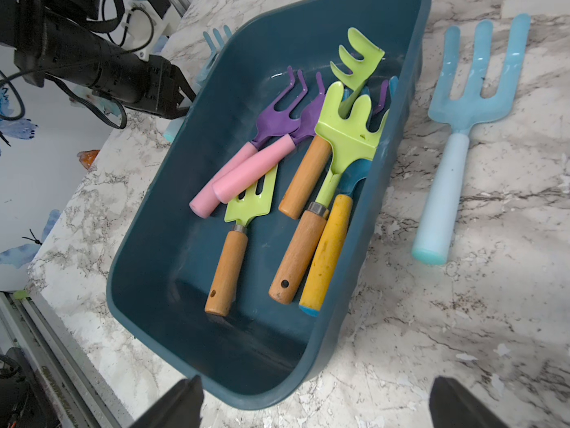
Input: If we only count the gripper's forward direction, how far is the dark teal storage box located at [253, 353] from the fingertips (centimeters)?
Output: 10.9
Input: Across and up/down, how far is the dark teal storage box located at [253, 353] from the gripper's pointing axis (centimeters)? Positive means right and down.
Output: (-4.9, 10.0)
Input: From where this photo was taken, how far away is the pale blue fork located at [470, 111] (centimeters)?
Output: 23.4
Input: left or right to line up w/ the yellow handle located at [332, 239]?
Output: right
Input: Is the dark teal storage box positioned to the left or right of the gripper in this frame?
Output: left
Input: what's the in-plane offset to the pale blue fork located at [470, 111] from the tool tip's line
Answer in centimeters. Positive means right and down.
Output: (13.7, -7.6)
